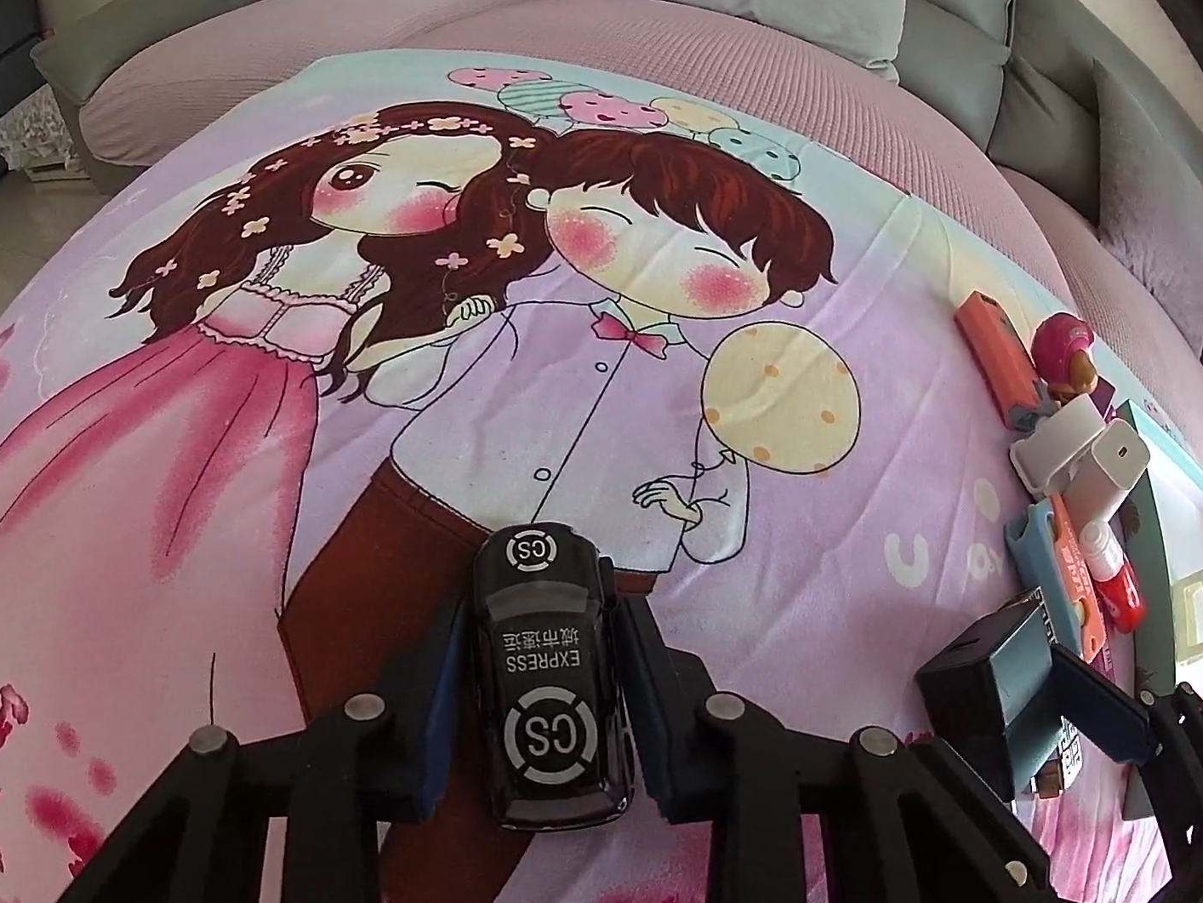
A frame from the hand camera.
Q1. Depth estimate for the cartoon-printed cloth, please. Reply in plain English.
A1. In camera coordinates, the cartoon-printed cloth has a depth of 16.7 cm.

Q2. From this photo, how wide is the black toy car? Reply in plain English.
A2. Edge to edge, the black toy car spans 2.8 cm.

Q3. The cartoon-printed cloth at x=419, y=304 is how far from the black toy car at x=561, y=768? Reply in plain English.
A3. The estimated distance from the cartoon-printed cloth at x=419, y=304 to the black toy car at x=561, y=768 is 14.5 cm.

Q4. Give the depth of the black toy car relative to the camera. Reply in plain English.
A4. In this image, the depth of the black toy car is roughly 9.1 cm.

